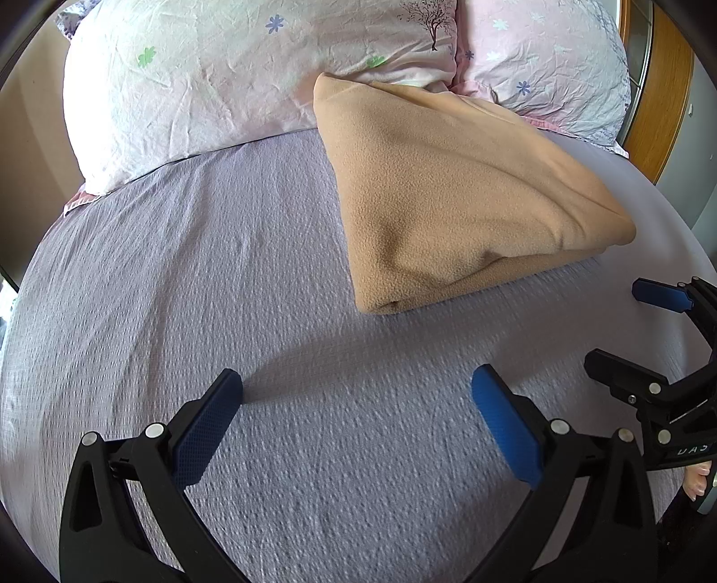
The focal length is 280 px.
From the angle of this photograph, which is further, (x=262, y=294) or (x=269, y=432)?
(x=262, y=294)

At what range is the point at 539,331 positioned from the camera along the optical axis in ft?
0.41

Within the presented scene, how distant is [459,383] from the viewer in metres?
0.11

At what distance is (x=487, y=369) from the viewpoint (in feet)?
0.33

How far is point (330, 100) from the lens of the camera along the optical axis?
0.574 feet

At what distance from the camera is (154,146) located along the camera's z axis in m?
0.20

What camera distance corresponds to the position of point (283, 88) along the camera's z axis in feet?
0.68

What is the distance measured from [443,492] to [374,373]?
60mm

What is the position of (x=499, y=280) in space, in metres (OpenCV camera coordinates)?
(0.075, -0.008, 0.133)

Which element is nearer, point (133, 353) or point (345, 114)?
point (133, 353)

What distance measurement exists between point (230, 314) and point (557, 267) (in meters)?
0.19

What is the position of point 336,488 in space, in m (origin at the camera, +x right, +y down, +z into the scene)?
(-0.008, 0.074, 0.088)

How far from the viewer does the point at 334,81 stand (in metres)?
0.20

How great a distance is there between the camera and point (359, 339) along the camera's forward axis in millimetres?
124

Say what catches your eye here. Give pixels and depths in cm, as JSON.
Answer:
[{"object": "lilac bedsheet", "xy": [201, 268], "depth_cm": 14.9}, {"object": "tan fleece garment", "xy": [453, 197], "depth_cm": 11.9}]

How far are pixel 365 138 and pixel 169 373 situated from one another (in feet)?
0.52

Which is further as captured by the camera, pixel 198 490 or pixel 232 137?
pixel 232 137

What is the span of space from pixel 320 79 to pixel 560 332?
28.3 centimetres
